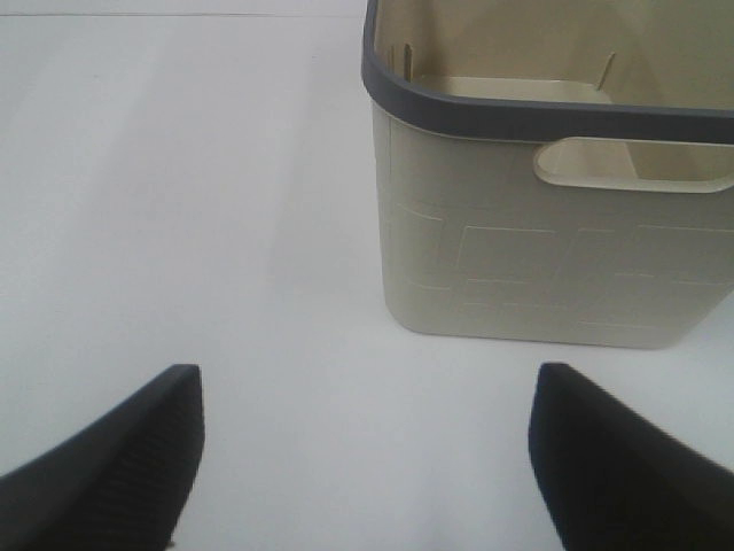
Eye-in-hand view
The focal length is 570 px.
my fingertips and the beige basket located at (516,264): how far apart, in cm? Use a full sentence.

The Euclidean distance from the gripper fingertips to the beige basket located at (516,264) is 22.4 cm.

